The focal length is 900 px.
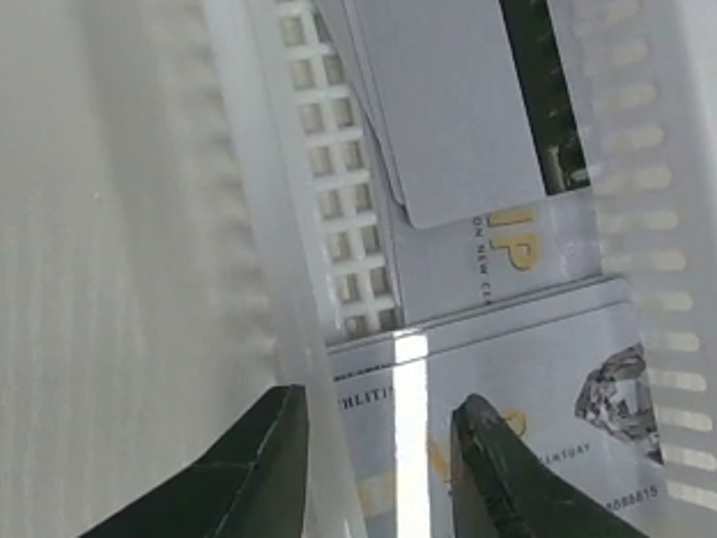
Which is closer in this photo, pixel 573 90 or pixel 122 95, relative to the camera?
pixel 122 95

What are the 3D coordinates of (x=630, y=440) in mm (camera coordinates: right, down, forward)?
(67, 42, 218)

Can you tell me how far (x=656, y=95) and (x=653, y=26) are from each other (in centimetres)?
1.6

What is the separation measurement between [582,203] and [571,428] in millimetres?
54

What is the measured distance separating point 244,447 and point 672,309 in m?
0.146

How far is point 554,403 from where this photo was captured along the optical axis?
21.1cm

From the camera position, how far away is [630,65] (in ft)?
0.729

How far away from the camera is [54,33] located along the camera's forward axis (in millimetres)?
182

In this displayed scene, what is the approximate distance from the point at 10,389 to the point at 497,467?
0.111 metres

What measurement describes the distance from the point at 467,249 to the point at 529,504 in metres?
0.112

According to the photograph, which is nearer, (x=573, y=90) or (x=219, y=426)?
(x=219, y=426)

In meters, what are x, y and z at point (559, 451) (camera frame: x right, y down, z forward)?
(0.048, 0.043, 0.211)

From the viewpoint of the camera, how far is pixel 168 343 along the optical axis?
18.9cm

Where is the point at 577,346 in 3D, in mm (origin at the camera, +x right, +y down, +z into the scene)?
(53, 19, 214)

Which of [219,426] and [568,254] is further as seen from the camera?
[568,254]

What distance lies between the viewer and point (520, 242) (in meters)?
0.209

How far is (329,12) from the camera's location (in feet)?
0.645

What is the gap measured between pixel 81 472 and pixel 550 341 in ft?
0.356

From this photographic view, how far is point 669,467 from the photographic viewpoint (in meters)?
0.224

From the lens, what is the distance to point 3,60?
179 millimetres

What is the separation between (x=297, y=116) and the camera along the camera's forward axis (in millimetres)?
191
